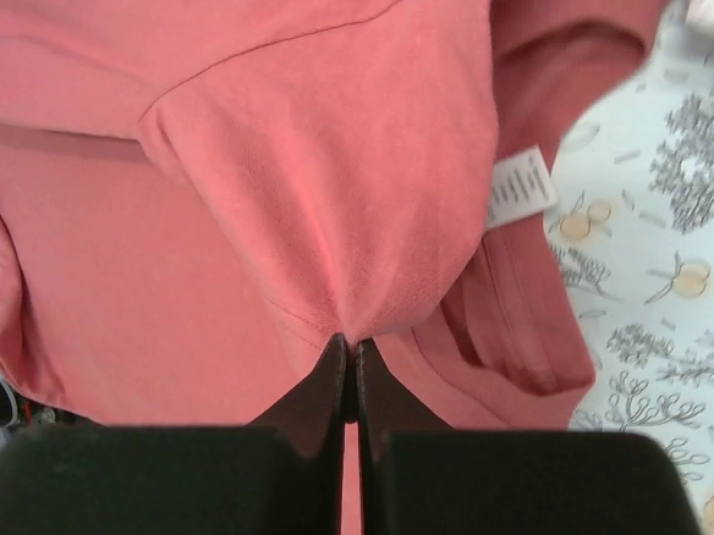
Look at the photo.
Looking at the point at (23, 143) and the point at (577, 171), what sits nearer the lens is the point at (577, 171).
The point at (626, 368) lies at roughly 20 cm from the camera.
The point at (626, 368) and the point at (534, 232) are 7 cm apart.
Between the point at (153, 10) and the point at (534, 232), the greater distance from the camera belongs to the point at (153, 10).
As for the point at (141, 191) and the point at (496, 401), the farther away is the point at (141, 191).
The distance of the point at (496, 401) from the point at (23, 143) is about 42 cm.
